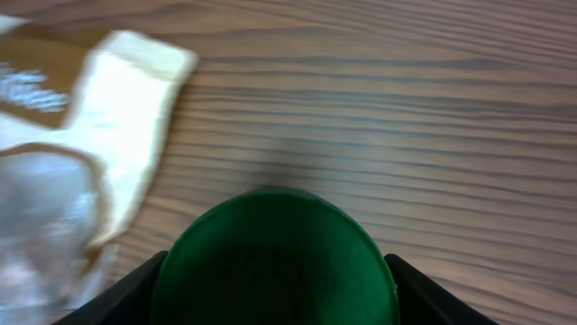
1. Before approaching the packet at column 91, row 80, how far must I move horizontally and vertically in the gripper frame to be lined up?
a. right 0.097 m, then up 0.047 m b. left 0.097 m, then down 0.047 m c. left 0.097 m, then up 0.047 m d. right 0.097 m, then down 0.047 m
c. left 0.097 m, then up 0.047 m
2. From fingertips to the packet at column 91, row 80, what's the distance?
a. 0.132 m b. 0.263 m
a. 0.132 m
